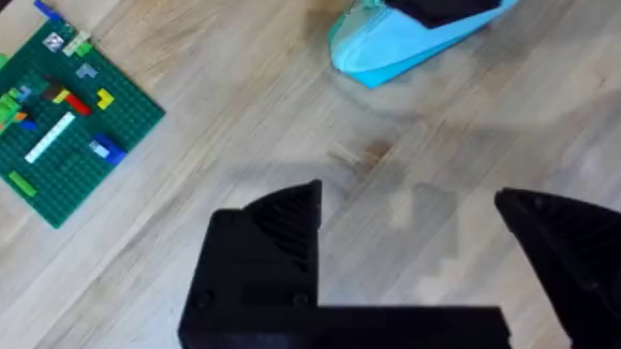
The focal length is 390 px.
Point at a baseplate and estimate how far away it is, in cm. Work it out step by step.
Location: (69, 171)
Endpoints: (1, 176), (109, 62)
Apparent span = √((109 − 1)² + (176 − 62)²) = 157 px
Real span ≈ 15.8 cm
Distance from the camera = focal length × real span ÷ apparent span = 390 × 15.8 ÷ 157 = 39.2 cm
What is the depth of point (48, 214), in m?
0.394
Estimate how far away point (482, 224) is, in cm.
39.2
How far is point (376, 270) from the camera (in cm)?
38.7
